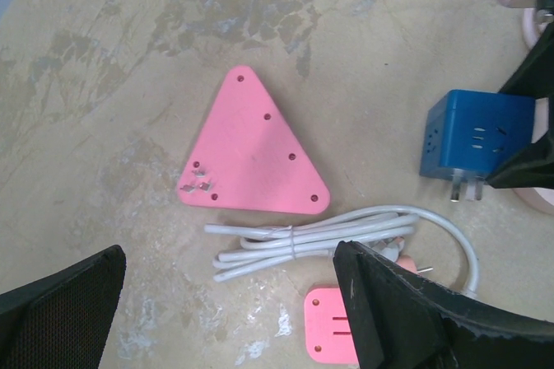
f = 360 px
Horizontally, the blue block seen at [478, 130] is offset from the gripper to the right.
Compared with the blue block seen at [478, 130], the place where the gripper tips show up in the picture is lower.
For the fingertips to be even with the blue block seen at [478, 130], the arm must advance 12.1 centimeters.
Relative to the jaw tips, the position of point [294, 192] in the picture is higher.
